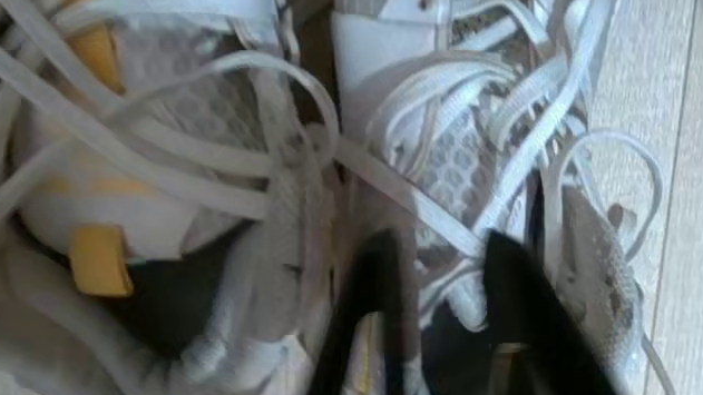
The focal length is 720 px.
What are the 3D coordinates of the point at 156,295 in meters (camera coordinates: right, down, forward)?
(-0.051, 0.026, 0.188)

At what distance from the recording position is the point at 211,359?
0.187m

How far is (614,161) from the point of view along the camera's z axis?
0.301 meters

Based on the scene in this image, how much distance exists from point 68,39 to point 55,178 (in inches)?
1.30

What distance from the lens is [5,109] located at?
0.178 metres

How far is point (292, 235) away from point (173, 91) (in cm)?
4.5

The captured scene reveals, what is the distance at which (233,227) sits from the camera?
0.595 feet

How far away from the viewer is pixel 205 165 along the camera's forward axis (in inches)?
6.97

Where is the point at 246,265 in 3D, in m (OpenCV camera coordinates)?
(-0.026, 0.017, 0.179)

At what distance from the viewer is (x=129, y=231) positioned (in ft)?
0.593

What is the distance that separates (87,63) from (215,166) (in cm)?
3.8

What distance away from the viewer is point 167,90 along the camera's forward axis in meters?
0.177

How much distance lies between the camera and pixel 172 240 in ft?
0.595

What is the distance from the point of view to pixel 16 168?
0.181m

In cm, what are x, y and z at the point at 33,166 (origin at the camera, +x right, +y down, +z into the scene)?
(-7.7, -0.7, 18.0)
